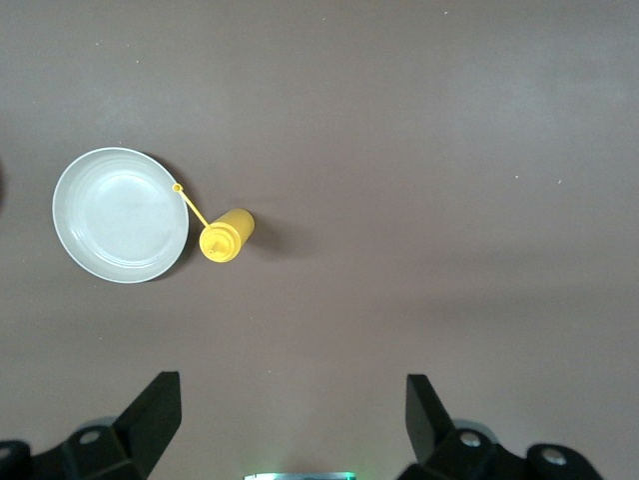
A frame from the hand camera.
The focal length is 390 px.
The estimated depth of the spot at pixel [603, 180] from the camera is 57 cm.
The estimated depth of the spot at pixel [268, 137] from the camera is 56 cm.
The estimated depth of the spot at pixel [485, 132] from the camera is 56 cm.
The estimated depth of the spot at pixel [555, 398] from the camera is 64 cm.
The estimated depth of the spot at pixel [276, 399] from the camera is 64 cm.
The estimated depth of the spot at pixel [209, 451] from the camera is 67 cm.
